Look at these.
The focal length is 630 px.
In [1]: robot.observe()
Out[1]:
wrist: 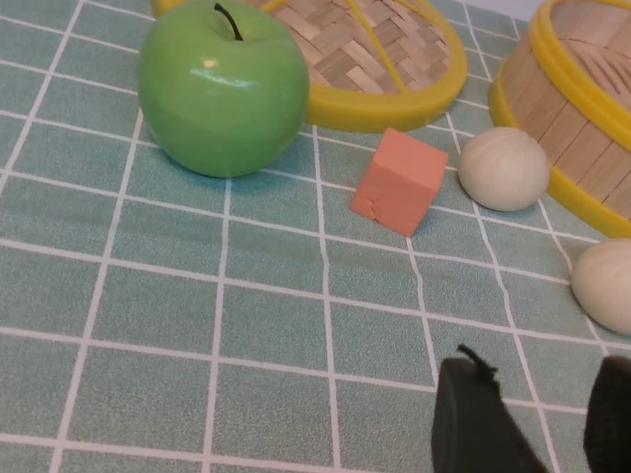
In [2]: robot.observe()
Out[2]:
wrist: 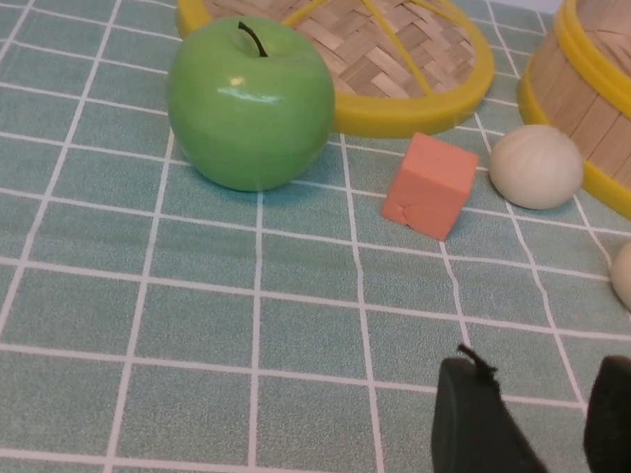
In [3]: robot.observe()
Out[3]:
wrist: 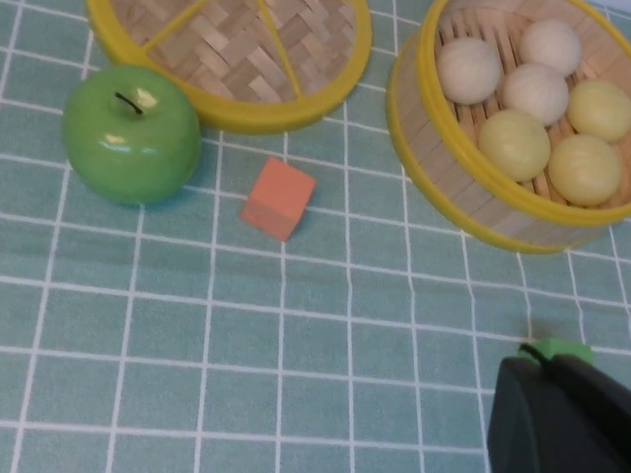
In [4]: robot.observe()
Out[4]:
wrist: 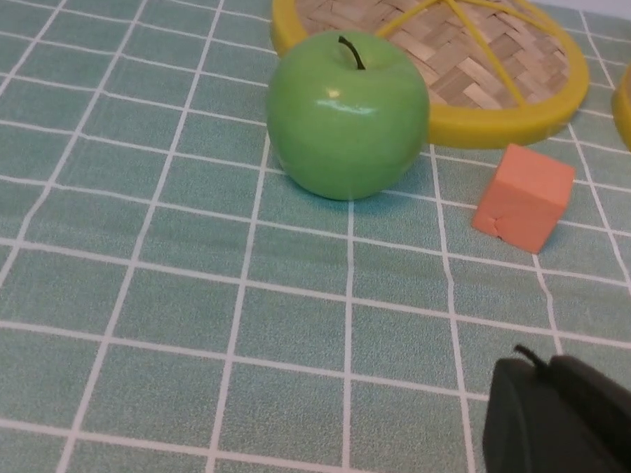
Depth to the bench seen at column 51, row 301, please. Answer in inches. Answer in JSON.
{"value_in": 9.8}

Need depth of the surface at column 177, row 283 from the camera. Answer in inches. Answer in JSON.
{"value_in": 10.5}

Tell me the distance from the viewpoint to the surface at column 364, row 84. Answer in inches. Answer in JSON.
{"value_in": 11.2}

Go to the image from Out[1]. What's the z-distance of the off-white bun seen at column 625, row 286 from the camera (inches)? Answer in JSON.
{"value_in": 12.4}

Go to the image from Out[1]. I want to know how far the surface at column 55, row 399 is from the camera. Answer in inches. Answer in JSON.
{"value_in": 8.3}

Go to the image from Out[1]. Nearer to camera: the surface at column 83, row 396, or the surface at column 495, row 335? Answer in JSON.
{"value": "surface at column 83, row 396"}

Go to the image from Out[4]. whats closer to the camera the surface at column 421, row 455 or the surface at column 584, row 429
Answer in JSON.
{"value": "surface at column 584, row 429"}

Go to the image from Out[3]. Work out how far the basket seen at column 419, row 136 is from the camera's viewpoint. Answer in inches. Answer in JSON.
{"value_in": 18.6}

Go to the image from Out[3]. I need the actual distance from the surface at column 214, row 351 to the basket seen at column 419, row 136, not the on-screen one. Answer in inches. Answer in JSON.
{"value_in": 8.6}

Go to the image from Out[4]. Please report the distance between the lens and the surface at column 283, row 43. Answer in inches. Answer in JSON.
{"value_in": 15.9}

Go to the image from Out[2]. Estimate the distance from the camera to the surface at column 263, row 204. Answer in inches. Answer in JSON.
{"value_in": 12.4}

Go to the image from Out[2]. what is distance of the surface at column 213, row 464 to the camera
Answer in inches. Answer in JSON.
{"value_in": 8.5}

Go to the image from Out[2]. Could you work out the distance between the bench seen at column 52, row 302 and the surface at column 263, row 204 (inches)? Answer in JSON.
{"value_in": 4.4}

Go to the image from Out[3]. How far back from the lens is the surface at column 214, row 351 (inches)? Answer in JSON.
{"value_in": 15.4}

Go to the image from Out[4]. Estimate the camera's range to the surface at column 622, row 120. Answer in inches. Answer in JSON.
{"value_in": 17.0}

